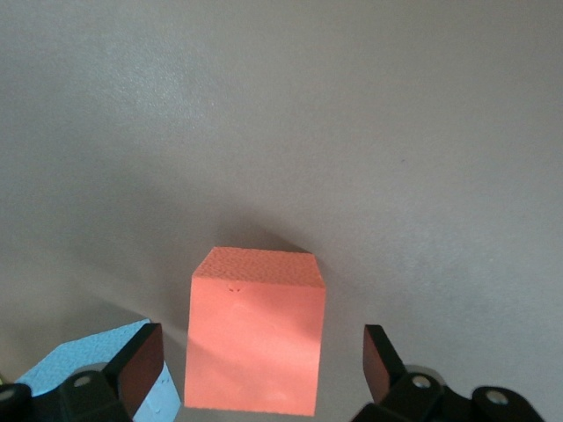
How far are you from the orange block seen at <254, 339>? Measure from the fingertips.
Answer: It measures 0.7 in.
